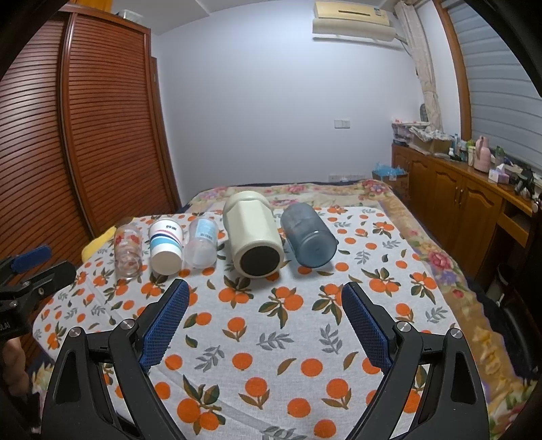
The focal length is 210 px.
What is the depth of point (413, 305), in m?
0.200
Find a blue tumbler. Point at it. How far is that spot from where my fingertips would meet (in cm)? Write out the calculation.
Where the fingertips would meet: pixel (267, 281), depth ~ 12.9 cm
Blue tumbler: pixel (313, 243), depth ~ 27.5 cm
Ahead = object depth - fingertip depth = 27.5 - 12.9 = 14.6 cm
Right of the fingertips ~ 6.3 cm
Down from the fingertips ~ -1.1 cm
Straight-line distance = sqrt(ahead**2 + right**2 + down**2) = sqrt(14.6**2 + 6.3**2 + (-1.1)**2) = 15.9 cm
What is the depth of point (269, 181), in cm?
227.7
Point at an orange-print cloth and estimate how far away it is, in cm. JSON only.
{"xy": [266, 358], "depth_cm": 17.9}
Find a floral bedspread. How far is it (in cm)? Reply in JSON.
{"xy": [328, 196], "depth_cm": 124.9}
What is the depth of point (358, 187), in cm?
131.0
